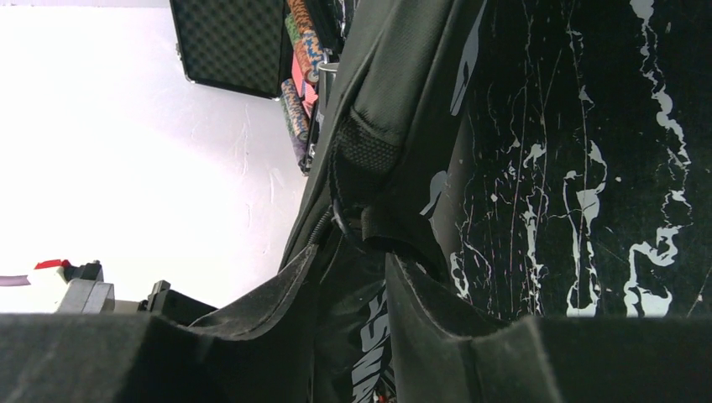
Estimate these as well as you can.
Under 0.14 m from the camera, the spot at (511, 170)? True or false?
False.

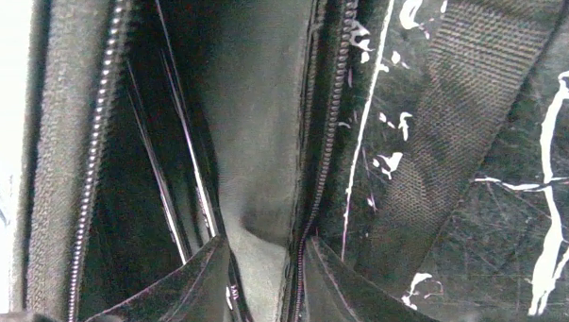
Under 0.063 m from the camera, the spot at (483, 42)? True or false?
False.

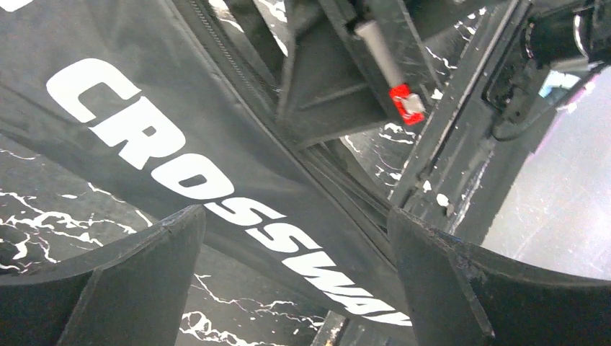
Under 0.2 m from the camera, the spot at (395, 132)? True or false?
False.

